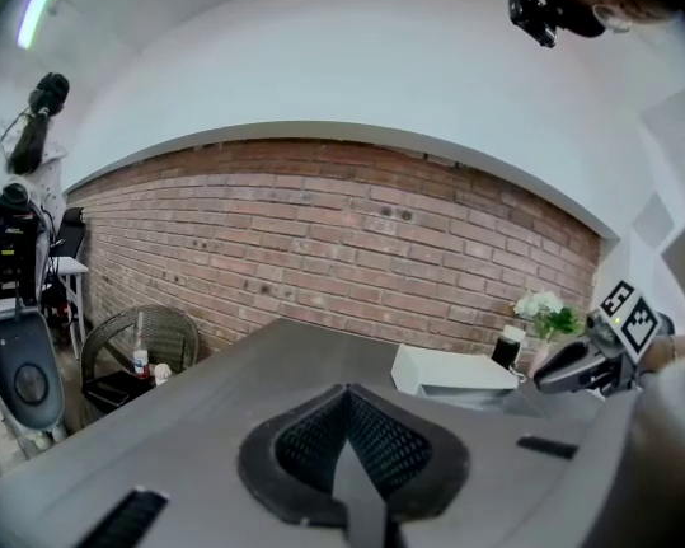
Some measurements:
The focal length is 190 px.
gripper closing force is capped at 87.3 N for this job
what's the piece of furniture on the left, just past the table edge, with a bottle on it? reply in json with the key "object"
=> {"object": "wicker chair"}
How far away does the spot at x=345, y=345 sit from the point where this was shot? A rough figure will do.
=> 0.55 metres
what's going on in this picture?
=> a fisheye view from a gripper over a grey table in a room with a brick wall, with a white box, some flowers and another gripper on the right and a wicker chair on the left.
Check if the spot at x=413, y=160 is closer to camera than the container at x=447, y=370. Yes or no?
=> no
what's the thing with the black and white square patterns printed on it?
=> it's a white marker cube attached to another gripper.
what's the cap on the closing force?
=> the closing force is capped at 87.3 N.
